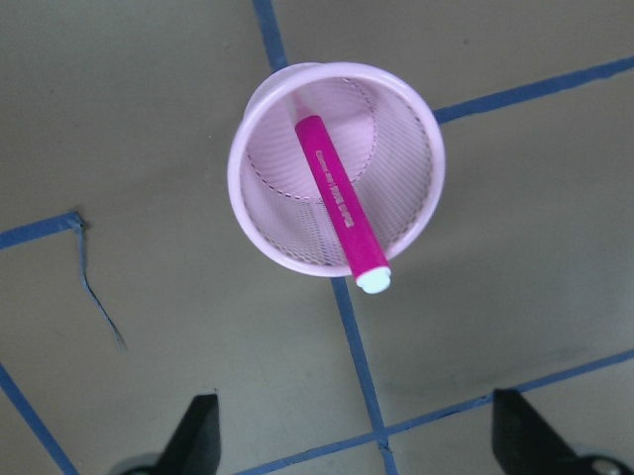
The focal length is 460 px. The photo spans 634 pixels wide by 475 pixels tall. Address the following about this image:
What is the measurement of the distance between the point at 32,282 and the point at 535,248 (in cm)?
34.1

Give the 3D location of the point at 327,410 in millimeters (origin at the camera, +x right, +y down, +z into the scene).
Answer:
(4, 140, 364)

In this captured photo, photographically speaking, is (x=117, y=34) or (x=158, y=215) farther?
(x=158, y=215)

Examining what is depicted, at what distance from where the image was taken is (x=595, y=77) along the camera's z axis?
288 mm

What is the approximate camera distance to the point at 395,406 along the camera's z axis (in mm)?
374

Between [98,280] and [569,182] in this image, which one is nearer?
[98,280]

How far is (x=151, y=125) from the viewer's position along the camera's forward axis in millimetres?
260

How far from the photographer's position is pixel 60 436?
0.34 m

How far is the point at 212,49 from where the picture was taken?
248 millimetres

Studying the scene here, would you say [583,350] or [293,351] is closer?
[293,351]

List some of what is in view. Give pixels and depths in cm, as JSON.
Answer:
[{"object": "pink cup", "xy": [421, 197], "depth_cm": 20.3}, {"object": "pink pen", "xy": [337, 203], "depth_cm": 20.6}]

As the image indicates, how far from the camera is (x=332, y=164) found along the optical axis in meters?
0.22

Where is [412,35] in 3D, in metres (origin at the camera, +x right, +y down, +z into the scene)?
(0.051, -0.114, 0.261)

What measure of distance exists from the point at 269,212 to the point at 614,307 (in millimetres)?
302

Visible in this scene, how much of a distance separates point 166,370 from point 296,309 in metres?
0.10

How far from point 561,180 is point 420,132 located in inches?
6.93

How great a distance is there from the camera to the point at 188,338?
0.32 metres

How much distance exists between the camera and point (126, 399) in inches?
13.06
